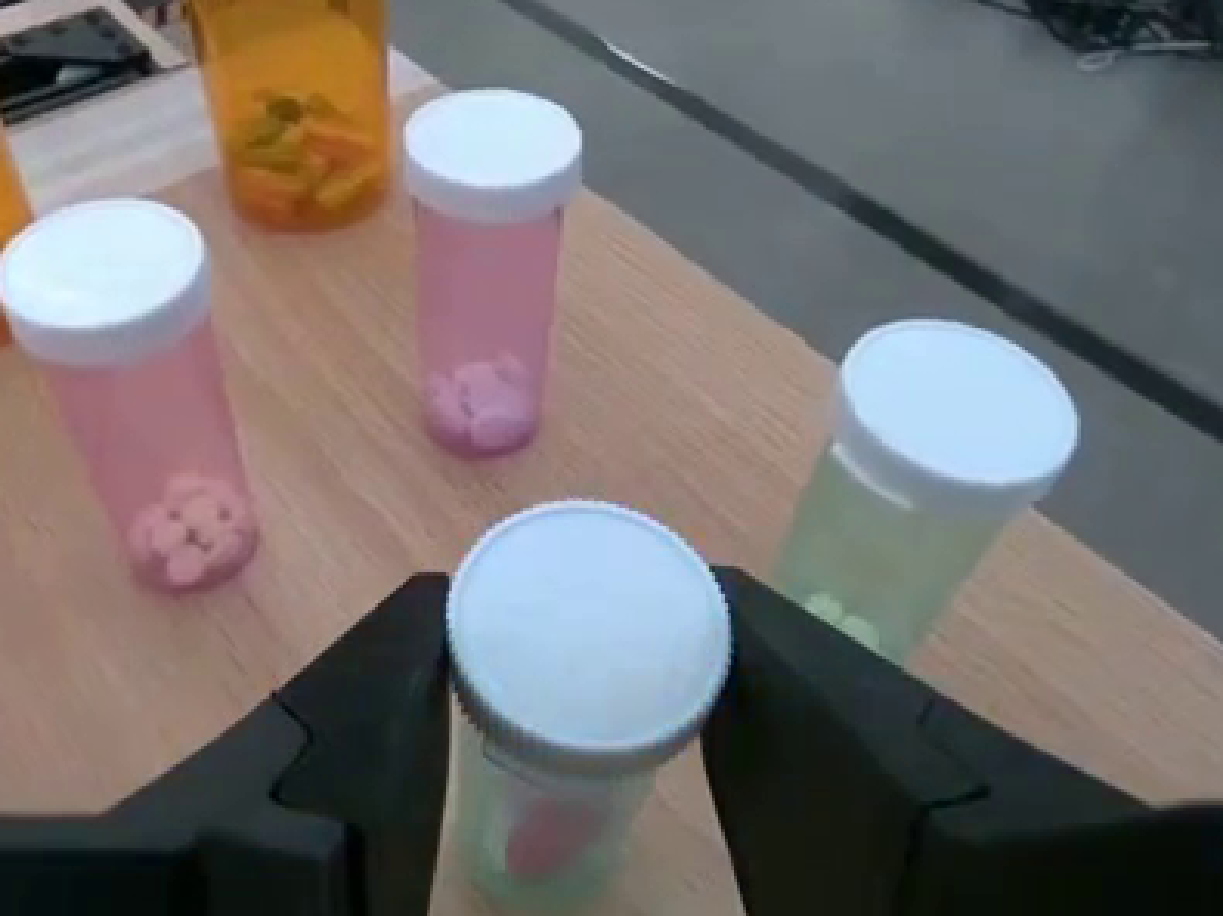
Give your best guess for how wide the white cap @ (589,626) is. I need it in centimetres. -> The white cap @ (589,626) is approximately 2.5 cm in width.
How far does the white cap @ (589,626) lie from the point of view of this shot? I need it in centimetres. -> The z-distance from the camera to the white cap @ (589,626) is 9.0 cm.
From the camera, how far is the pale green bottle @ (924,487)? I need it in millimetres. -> The pale green bottle @ (924,487) has a depth from the camera of 109 mm.
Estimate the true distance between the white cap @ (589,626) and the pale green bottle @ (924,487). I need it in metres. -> The distance from the white cap @ (589,626) to the pale green bottle @ (924,487) is 0.045 m.
